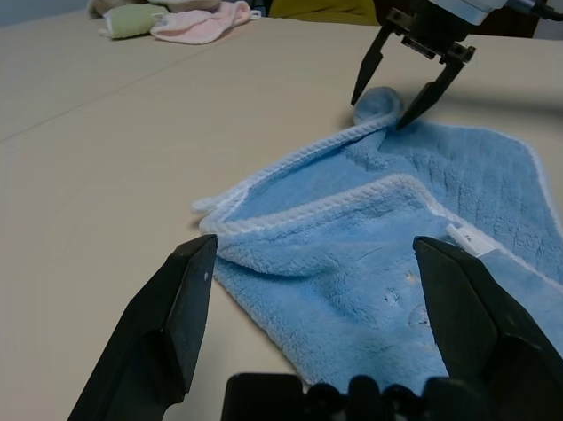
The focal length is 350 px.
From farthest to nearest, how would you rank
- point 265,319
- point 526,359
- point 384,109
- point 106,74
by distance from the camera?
point 106,74
point 384,109
point 265,319
point 526,359

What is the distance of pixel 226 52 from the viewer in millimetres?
577

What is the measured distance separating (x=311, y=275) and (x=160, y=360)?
0.439ft

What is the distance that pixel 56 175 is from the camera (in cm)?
31.1

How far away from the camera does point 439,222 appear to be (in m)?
0.238

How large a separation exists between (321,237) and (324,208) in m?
0.019

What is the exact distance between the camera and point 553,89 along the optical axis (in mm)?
435

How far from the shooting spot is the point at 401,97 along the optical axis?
42.6 cm

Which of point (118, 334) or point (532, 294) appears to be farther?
point (532, 294)

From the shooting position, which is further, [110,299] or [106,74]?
[106,74]

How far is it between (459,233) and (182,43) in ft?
1.903

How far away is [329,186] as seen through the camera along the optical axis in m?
0.278

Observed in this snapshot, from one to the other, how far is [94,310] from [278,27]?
0.670m

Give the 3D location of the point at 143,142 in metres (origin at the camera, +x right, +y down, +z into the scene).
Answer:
(-0.139, -0.069, 0.352)

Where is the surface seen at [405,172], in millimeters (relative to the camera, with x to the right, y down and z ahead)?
(104, -32, 290)

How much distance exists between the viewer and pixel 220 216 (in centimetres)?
24.0

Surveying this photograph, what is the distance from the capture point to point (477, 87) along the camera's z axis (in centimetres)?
44.9

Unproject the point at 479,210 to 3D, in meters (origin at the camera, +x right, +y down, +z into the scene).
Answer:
(0.144, 0.000, 0.251)

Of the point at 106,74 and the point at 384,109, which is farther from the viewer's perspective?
the point at 106,74

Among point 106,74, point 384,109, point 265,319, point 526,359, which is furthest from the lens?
point 106,74

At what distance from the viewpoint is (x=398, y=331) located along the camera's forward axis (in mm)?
178

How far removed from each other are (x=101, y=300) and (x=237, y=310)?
3.28 inches

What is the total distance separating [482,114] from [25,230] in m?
0.453
